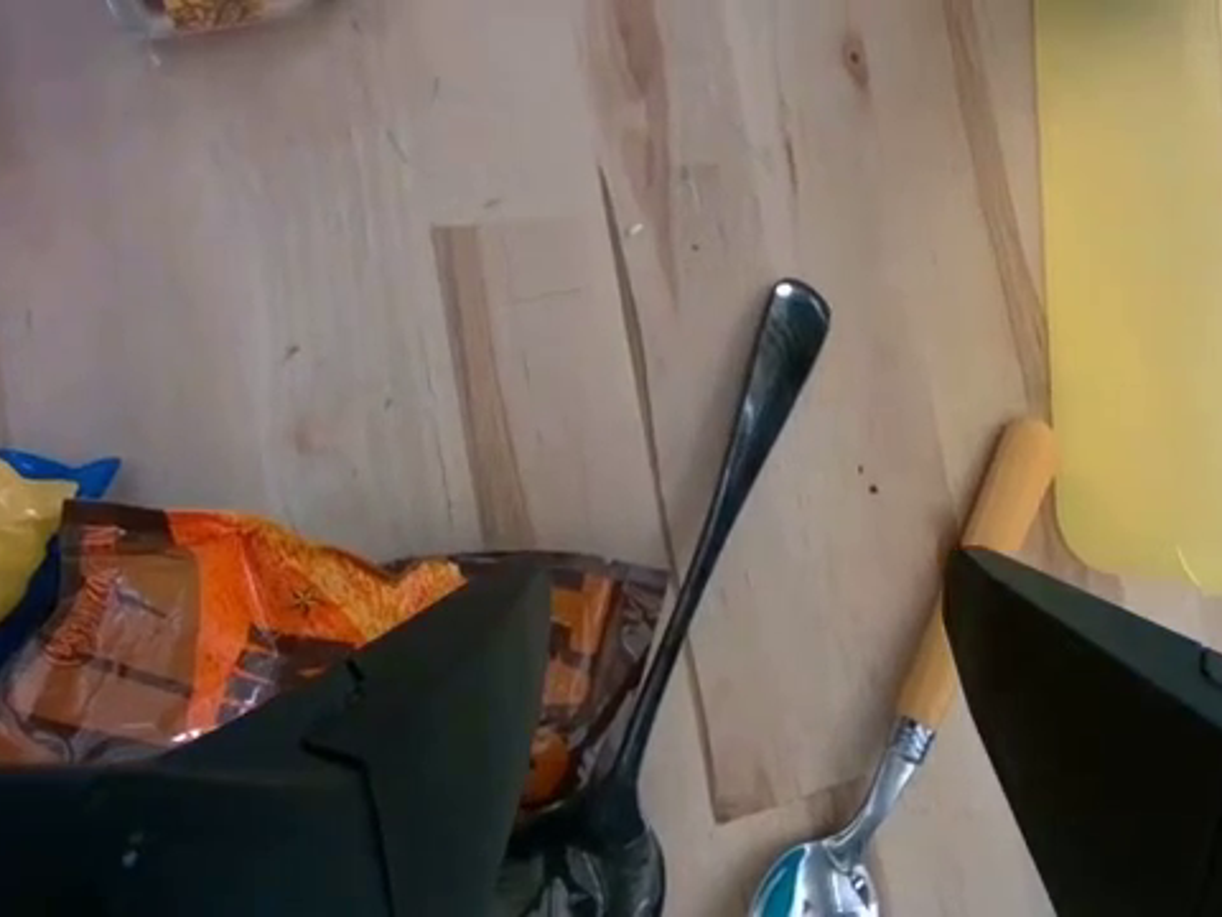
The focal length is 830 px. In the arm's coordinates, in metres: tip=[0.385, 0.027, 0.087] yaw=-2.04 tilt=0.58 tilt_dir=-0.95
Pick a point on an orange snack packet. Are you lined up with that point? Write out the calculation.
Orange snack packet: at (263, 640)
Where the gripper would land: (621, 589)
Gap right in the picture ≈ -0.073 m
Gap up in the picture ≈ -0.010 m
Picture right, in the arm's axes = (cos(yaw), sin(yaw)) = (cos(-2.04), sin(-2.04)) = (-0.452, -0.892)
Picture up, in the arm's axes = (-sin(yaw), cos(yaw)) = (0.892, -0.452)
Move = gap right × picture right + gap up × picture up = -0.073 × (-0.452, -0.892) + (-0.010) × (0.892, -0.452) = (0.024, 0.070) m
New position = tip + move = (0.385, 0.027) + (0.024, 0.070) = (0.409, 0.097) m
Distance to move = √(0.024² + 0.070²) = 0.074 m
Lined up (within 0.02 m)? 0.074 ≥ 0.02, so no
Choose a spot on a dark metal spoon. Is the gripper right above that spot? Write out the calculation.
Dark metal spoon: at (744, 459)
Where the gripper would land: (621, 589)
Gap right in the picture ≈ 0.033 m
Gap up in the picture ≈ 0.032 m
Picture right, in the arm's axes = (cos(yaw), sin(yaw)) = (cos(-2.04), sin(-2.04)) = (-0.452, -0.892)
Picture up, in the arm's axes = (-sin(yaw), cos(yaw)) = (0.892, -0.452)
Move = gap right × picture right + gap up × picture up = 0.033 × (-0.452, -0.892) + 0.032 × (0.892, -0.452) = (0.014, -0.044) m
New position = tip + move = (0.385, 0.027) + (0.014, -0.044) = (0.399, -0.017) m
Distance to move = √(0.014² + (-0.044)²) = 0.046 m
Lined up (within 0.02 m)? 0.046 ≥ 0.02, so no
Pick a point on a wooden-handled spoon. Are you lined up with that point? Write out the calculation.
Wooden-handled spoon: at (1011, 487)
Where the gripper would land: (621, 589)
Gap right in the picture ≈ 0.114 m
Gap up in the picture ≈ 0.029 m
Picture right, in the arm's axes = (cos(yaw), sin(yaw)) = (cos(-2.04), sin(-2.04)) = (-0.452, -0.892)
Picture up, in the arm's axes = (-sin(yaw), cos(yaw)) = (0.892, -0.452)
Move = gap right × picture right + gap up × picture up = 0.114 × (-0.452, -0.892) + 0.029 × (0.892, -0.452) = (-0.026, -0.115) m
New position = tip + move = (0.385, 0.027) + (-0.026, -0.115) = (0.359, -0.088) m
Distance to move = √((-0.026)² + (-0.115)²) = 0.118 m
Lined up (within 0.02 m)? 0.118 ≥ 0.02, so no
